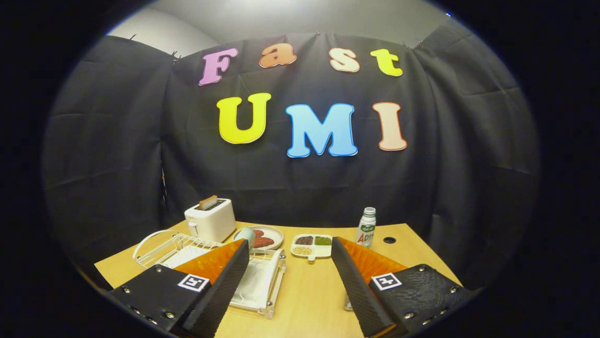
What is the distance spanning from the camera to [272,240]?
0.578 meters

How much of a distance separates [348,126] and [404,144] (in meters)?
0.339

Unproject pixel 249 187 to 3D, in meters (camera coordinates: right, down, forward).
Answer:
(-0.269, 0.109, 0.873)

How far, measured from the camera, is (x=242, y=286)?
0.319 m

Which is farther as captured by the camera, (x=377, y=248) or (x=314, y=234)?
(x=314, y=234)

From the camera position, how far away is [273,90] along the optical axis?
84.9 centimetres

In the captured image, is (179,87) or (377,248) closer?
(377,248)

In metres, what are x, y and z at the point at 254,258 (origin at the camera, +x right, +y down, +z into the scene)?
(-0.139, 0.320, 0.455)

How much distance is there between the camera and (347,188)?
0.841 m

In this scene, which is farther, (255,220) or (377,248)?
(255,220)

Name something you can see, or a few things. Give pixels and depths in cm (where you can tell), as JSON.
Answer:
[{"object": "small bottle", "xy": [366, 226], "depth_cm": 43.9}, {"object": "white toaster", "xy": [211, 219], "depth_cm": 52.5}, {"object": "wooden table", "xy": [309, 303]}, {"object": "white wire dish rack", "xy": [160, 244]}]

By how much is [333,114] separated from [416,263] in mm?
829

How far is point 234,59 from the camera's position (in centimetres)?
85.3

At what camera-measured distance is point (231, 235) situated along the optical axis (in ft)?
2.057

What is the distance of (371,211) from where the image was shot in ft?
1.471

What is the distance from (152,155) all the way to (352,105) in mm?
1268

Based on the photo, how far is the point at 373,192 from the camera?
0.827 m

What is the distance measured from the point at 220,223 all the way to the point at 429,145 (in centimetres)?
113.6
